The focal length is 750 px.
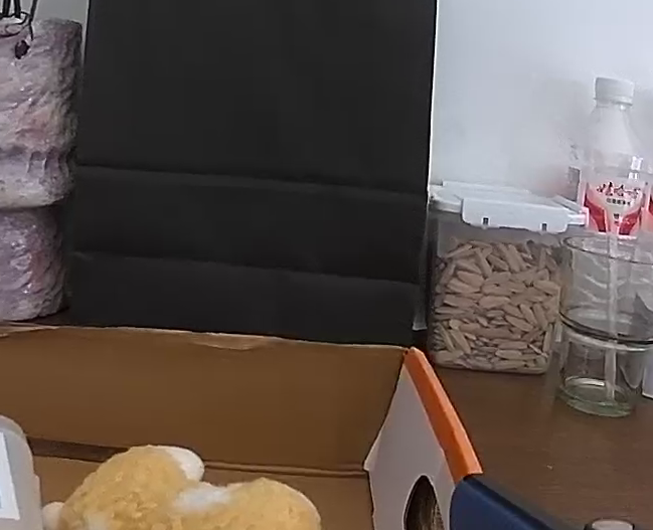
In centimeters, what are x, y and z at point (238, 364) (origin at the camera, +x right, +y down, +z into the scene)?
(-4.1, 4.7, 35.2)

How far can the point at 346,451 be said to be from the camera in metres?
0.365

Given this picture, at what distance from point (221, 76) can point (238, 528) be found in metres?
0.368

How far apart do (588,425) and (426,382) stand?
7.89 inches

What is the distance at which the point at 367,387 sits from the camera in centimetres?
35.7

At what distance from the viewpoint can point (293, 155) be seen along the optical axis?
1.690 feet

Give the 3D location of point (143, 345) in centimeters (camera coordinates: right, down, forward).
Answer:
(-8.7, 3.8, 34.8)

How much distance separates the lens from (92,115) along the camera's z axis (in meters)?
0.517

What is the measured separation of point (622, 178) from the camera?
562mm

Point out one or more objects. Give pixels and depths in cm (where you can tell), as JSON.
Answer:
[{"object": "glass", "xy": [612, 330]}, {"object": "seed jar", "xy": [496, 280], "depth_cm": 52.6}]

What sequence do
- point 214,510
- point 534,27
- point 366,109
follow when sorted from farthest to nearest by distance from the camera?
point 534,27 → point 366,109 → point 214,510

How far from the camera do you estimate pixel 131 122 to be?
0.518m

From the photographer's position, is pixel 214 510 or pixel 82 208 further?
pixel 82 208

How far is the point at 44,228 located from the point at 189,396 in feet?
0.910

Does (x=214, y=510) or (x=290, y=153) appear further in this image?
(x=290, y=153)

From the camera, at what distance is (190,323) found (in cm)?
54.0

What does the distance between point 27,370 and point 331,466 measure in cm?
16.0

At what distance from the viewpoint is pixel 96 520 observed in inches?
9.24
